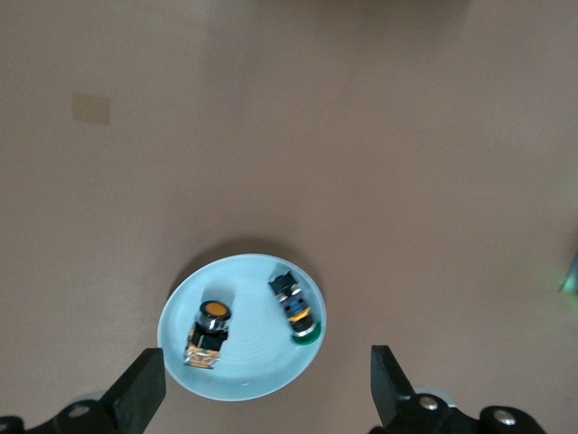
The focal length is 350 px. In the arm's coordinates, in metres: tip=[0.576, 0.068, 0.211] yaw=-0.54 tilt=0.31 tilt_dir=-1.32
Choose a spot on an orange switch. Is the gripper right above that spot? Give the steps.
Orange switch: pixel (207, 333)
Going straight down, the gripper lands at: (235, 219)
Error right in the picture ≈ -0.040 m
Error up in the picture ≈ -0.116 m
Picture right, in the arm's axes = (cos(yaw), sin(yaw)) = (cos(-0.54), sin(-0.54)) = (0.858, -0.514)
Picture up, in the arm's axes = (-sin(yaw), cos(yaw)) = (0.514, 0.858)
Move = error right × picture right + error up × picture up = -0.040 × (0.858, -0.514) + (-0.116) × (0.514, 0.858) = (-0.094, -0.079) m
New position = tip + move = (0.576, 0.068) + (-0.094, -0.079) = (0.482, -0.011) m
Length of the move = √((-0.094)² + (-0.079)²) = 0.123 m
Lined up (within 0.02 m)? 0.123 ≥ 0.02, so no
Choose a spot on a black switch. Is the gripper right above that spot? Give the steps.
Black switch: pixel (296, 308)
Going straight down, the gripper lands at: (235, 219)
Error right in the picture ≈ 0.056 m
Error up in the picture ≈ -0.095 m
Picture right, in the arm's axes = (cos(yaw), sin(yaw)) = (cos(-0.54), sin(-0.54)) = (0.858, -0.514)
Picture up, in the arm's axes = (-sin(yaw), cos(yaw)) = (0.514, 0.858)
Move = error right × picture right + error up × picture up = 0.056 × (0.858, -0.514) + (-0.095) × (0.514, 0.858) = (-0.001, -0.110) m
New position = tip + move = (0.576, 0.068) + (-0.001, -0.110) = (0.575, -0.042) m
Length of the move = √((-0.001)² + (-0.110)²) = 0.110 m
Lined up (within 0.02 m)? 0.110 ≥ 0.02, so no
